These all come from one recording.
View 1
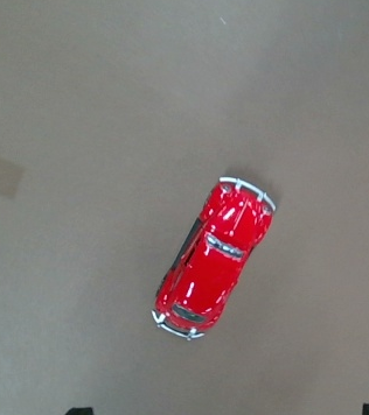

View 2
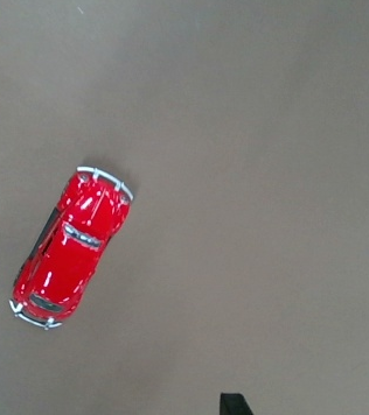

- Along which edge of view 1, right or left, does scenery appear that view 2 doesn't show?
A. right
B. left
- B
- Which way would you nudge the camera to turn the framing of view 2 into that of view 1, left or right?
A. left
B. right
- A
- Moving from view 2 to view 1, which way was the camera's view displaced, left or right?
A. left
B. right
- A
